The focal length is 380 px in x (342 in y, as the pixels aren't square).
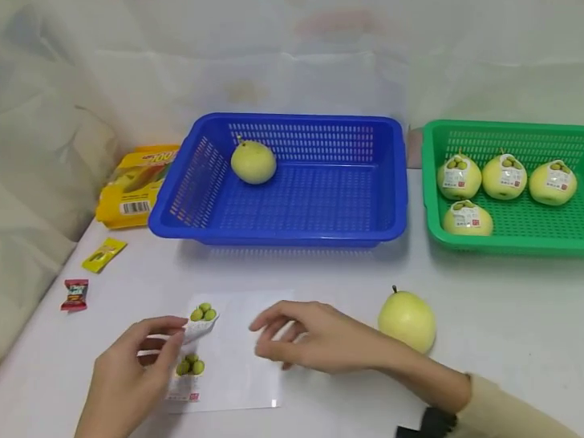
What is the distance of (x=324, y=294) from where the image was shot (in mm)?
581

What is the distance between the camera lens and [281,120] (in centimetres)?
67.6

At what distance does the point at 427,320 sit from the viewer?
18.48 inches

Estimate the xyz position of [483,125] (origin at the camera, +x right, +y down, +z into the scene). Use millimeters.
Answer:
(319, -175, 576)

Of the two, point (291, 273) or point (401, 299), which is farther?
point (291, 273)

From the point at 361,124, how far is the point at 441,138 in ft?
0.475

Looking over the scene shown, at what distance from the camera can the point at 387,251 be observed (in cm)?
59.5

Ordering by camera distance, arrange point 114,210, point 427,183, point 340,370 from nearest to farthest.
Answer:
point 340,370 < point 427,183 < point 114,210

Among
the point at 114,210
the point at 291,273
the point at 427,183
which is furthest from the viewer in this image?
the point at 114,210

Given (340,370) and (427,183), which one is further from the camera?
(427,183)

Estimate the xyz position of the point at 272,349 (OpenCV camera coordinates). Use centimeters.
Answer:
(-1.8, 14.9, 42.2)

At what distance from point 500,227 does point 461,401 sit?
343 mm

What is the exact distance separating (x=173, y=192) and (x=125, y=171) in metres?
0.183

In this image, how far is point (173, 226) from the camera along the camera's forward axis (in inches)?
23.48

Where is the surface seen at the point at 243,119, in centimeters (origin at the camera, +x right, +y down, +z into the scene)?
(-8.4, -19.4, 68.7)

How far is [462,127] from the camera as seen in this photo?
0.590 m

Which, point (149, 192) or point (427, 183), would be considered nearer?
point (427, 183)

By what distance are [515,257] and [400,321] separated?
0.242m

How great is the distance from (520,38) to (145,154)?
67.3 centimetres

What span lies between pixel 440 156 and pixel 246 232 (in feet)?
1.215

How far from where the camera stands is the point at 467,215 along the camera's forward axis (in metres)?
0.522

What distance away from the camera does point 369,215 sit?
25.31 inches

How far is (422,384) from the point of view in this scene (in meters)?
0.367
